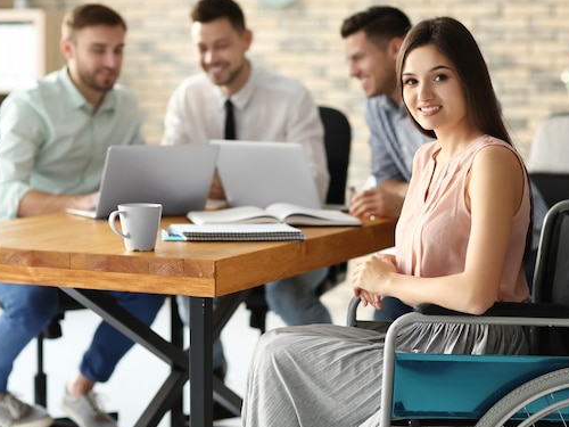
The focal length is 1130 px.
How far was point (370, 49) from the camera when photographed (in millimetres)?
3567

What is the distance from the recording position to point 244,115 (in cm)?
362

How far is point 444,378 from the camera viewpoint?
6.67 feet

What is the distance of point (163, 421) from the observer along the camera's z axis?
373cm

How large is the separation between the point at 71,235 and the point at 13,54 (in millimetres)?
3666

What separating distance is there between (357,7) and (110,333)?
279cm

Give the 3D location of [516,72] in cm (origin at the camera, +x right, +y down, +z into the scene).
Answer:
(108, -66, 532)

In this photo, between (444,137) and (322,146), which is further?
(322,146)

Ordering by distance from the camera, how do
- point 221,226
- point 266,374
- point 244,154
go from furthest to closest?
1. point 244,154
2. point 221,226
3. point 266,374

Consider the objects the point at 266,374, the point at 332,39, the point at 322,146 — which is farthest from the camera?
the point at 332,39

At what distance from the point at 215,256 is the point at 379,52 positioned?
155cm

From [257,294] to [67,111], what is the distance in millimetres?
831

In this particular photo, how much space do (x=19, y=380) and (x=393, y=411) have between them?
2.58 meters

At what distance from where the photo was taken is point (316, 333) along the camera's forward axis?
7.41 feet

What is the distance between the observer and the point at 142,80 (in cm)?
609

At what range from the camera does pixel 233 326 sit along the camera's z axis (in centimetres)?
537

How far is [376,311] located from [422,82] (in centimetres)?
88

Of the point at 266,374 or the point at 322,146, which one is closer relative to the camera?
the point at 266,374

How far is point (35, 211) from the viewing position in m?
3.18

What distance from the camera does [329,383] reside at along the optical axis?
2114mm

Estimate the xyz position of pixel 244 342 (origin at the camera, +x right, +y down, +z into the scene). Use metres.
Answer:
(-0.18, 0.57, 5.01)

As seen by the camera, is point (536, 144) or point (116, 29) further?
point (536, 144)

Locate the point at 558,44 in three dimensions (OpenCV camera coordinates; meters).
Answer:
(1.26, -0.78, 5.23)
